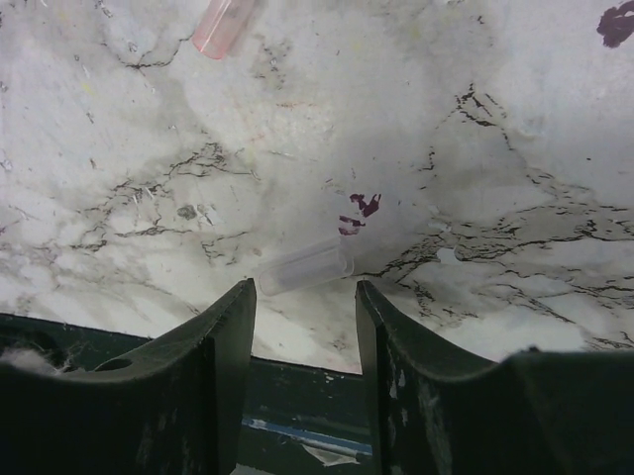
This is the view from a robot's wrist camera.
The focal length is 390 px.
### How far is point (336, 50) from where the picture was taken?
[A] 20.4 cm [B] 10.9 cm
[B] 10.9 cm

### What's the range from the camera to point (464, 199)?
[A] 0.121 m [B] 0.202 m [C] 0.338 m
[A] 0.121 m

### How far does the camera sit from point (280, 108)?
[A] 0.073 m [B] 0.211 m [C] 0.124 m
[C] 0.124 m

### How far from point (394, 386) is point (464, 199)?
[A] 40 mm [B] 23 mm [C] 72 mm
[C] 72 mm

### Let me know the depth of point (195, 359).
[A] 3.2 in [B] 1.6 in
[A] 3.2 in

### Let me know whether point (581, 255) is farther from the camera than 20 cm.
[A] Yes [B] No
[B] No

